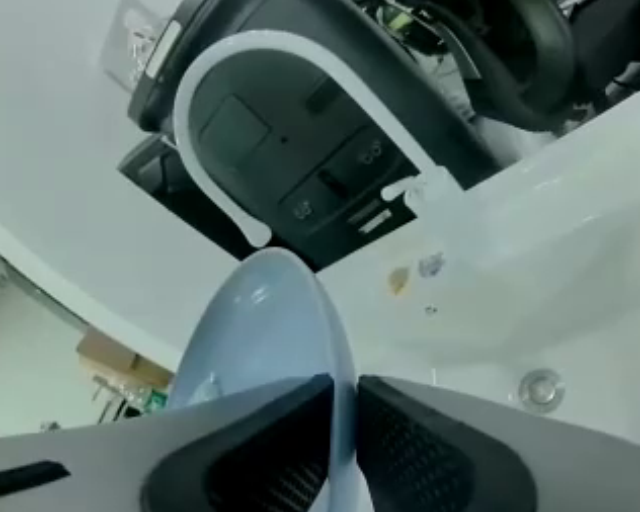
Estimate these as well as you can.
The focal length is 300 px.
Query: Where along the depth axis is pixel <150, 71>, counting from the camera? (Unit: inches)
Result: Pixel <150, 71> has a depth from the camera of 20.0 in.
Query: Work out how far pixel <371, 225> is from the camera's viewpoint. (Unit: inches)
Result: From the lens, pixel <371, 225> is about 29.7 in away.
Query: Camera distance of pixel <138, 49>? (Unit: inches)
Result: Seen from the camera, pixel <138, 49> lies at a depth of 21.3 in.
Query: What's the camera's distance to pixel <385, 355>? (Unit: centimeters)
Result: The estimated depth of pixel <385, 355> from the camera is 47.4 cm.
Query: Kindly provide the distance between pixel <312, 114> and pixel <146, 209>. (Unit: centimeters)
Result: A straight line from pixel <312, 114> to pixel <146, 209> would be 39.3 cm long.
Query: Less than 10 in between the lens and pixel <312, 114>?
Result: No.
